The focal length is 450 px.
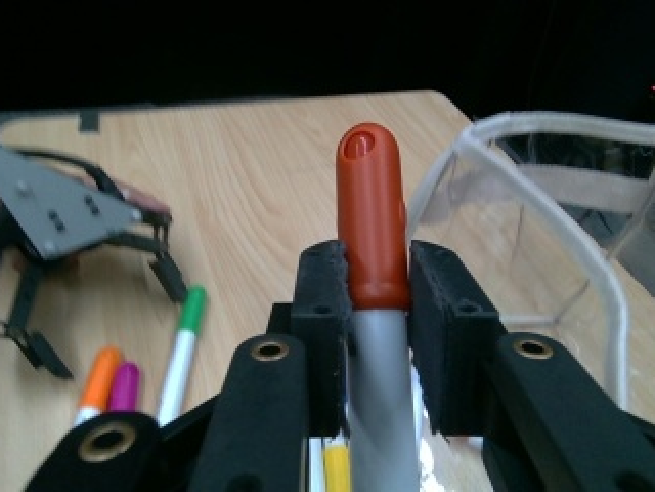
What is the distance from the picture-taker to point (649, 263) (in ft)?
1.519

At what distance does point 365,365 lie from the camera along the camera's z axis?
0.314ft

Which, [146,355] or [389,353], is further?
[146,355]

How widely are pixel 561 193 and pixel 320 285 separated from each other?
28.6 centimetres

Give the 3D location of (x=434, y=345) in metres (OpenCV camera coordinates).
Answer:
(0.020, 0.018, 0.082)

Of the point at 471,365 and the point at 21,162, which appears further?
the point at 21,162

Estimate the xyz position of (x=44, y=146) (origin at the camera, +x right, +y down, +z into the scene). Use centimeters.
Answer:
(-30.5, -10.7, 48.4)

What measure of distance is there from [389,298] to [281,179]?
0.416 meters

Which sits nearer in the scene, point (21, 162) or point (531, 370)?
point (531, 370)

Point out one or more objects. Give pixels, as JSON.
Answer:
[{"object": "red-capped marker", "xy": [371, 216]}, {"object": "clear plastic pouch", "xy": [561, 185]}]

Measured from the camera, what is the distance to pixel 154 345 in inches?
13.59

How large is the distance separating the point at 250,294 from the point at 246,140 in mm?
232

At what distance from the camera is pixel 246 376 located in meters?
0.065

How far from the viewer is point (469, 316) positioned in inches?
2.98

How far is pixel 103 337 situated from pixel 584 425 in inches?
14.06

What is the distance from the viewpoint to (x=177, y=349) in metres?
0.329

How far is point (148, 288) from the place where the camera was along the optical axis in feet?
1.247

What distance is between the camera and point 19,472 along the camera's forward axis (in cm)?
27.5
